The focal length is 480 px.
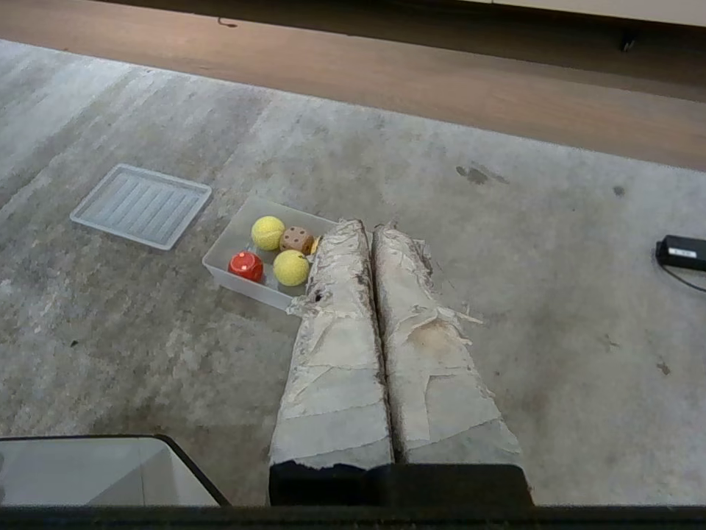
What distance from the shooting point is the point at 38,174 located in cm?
109.9

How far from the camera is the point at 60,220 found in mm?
1007

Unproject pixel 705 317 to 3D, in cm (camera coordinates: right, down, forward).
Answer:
(59.3, 8.9, 82.2)

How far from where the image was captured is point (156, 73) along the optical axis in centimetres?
133.6

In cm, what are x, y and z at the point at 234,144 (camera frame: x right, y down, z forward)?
(-28.8, -29.0, 112.8)

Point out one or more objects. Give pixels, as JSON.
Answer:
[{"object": "clear box", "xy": [223, 268]}]

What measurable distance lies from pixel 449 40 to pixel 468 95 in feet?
0.86

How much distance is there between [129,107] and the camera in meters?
1.24

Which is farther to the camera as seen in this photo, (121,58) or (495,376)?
(121,58)

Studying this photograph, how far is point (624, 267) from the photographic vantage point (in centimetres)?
88.2

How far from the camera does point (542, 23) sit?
1.37 meters

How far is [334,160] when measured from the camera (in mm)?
1076

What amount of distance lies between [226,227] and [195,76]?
0.59m

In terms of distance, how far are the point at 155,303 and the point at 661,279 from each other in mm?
924

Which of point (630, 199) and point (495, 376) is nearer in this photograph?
point (495, 376)

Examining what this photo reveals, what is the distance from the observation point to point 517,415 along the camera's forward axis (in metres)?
0.73

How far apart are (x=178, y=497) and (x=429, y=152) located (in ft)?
2.84

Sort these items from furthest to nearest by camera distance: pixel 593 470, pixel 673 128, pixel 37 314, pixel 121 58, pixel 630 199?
pixel 121 58 > pixel 673 128 > pixel 630 199 > pixel 37 314 > pixel 593 470
